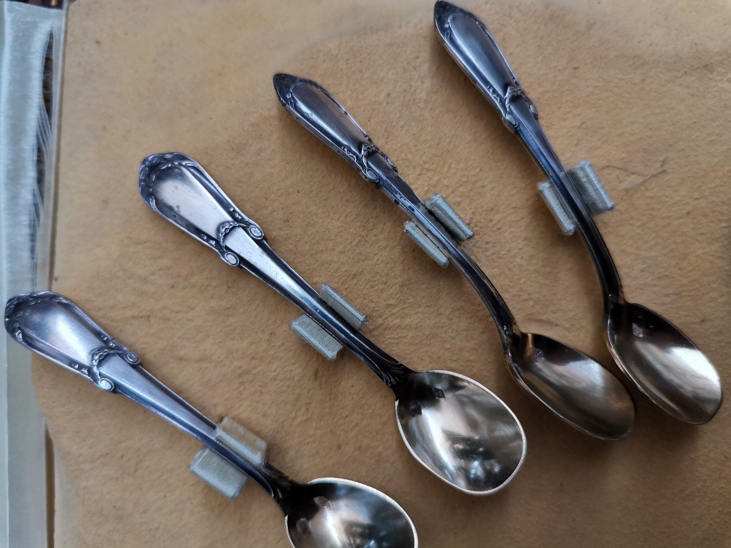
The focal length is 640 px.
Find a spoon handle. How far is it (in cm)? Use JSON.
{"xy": [117, 370], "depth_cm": 15.5}
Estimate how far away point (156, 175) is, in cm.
15.7
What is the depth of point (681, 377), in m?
0.161
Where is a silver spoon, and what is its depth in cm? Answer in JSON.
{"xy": [423, 398], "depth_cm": 16.0}
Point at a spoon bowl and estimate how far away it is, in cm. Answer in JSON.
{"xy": [460, 431], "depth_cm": 16.1}
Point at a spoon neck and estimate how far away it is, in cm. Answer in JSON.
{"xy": [570, 198], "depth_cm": 15.8}
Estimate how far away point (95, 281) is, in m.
0.160
